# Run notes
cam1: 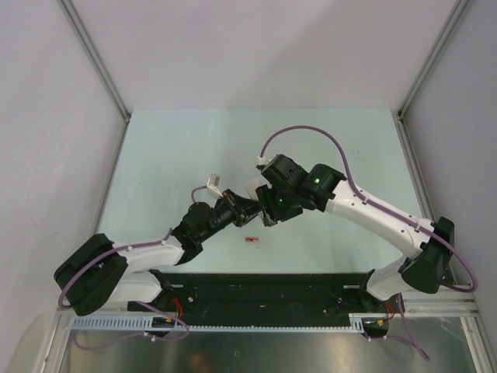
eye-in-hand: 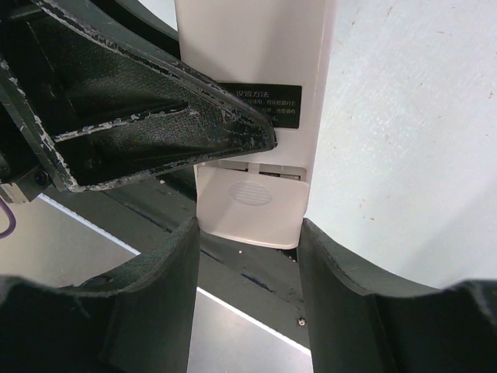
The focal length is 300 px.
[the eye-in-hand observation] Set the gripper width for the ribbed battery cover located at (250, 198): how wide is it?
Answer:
0.032 meters
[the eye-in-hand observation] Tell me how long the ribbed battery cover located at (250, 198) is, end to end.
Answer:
0.047 meters
